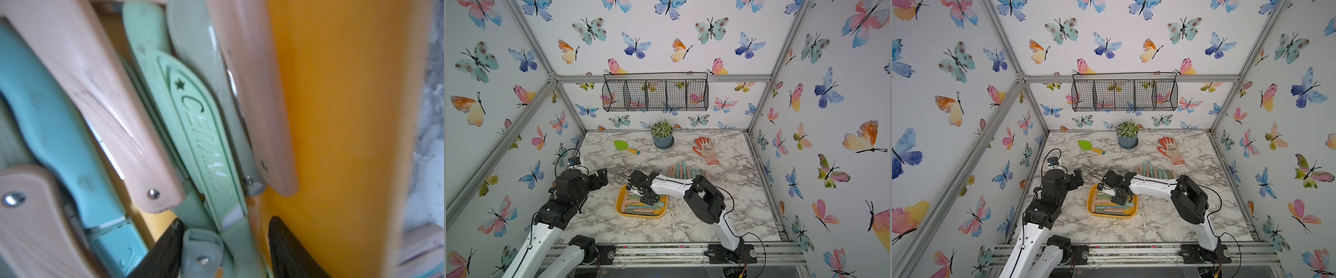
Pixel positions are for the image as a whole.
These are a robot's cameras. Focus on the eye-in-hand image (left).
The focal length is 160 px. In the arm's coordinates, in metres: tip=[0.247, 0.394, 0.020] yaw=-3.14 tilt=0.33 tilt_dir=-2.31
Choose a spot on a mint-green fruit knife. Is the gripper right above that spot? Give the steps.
Mint-green fruit knife: at (204, 134)
Going straight down, the gripper lands at: (223, 227)
Gap right in the image ≈ -0.012 m
Gap up in the image ≈ 0.056 m
Image right, in the arm's axes = (cos(yaw), sin(yaw)) = (cos(-3.14), sin(-3.14)) = (-1.000, -0.002)
Image up, in the arm's axes = (-sin(yaw), cos(yaw)) = (0.002, -1.000)
Move = gap right × image right + gap up × image up = -0.012 × (-1.000, -0.002) + 0.056 × (0.002, -1.000) = (0.012, -0.056) m
Target = tip + move = (0.247, 0.394) + (0.012, -0.056) = (0.259, 0.338) m
Distance to move = √(0.012² + (-0.056)²) = 0.057 m
Lined up (within 0.02 m)? 0.057 ≥ 0.02, so no
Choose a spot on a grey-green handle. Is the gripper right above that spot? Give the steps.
Grey-green handle: at (202, 252)
Going straight down, the gripper lands at: (223, 227)
Gap right in the image ≈ -0.014 m
Gap up in the image ≈ -0.001 m
Image right, in the arm's axes = (cos(yaw), sin(yaw)) = (cos(-3.14), sin(-3.14)) = (-1.000, -0.002)
Image up, in the arm's axes = (-sin(yaw), cos(yaw)) = (0.002, -1.000)
Move = gap right × image right + gap up × image up = -0.014 × (-1.000, -0.002) + (-0.001) × (0.002, -1.000) = (0.014, 0.001) m
Target = tip + move = (0.247, 0.394) + (0.014, 0.001) = (0.261, 0.395) m
Distance to move = √(0.014² + 0.001²) = 0.014 m
Lined up (within 0.02 m)? 0.014 < 0.02, so yes
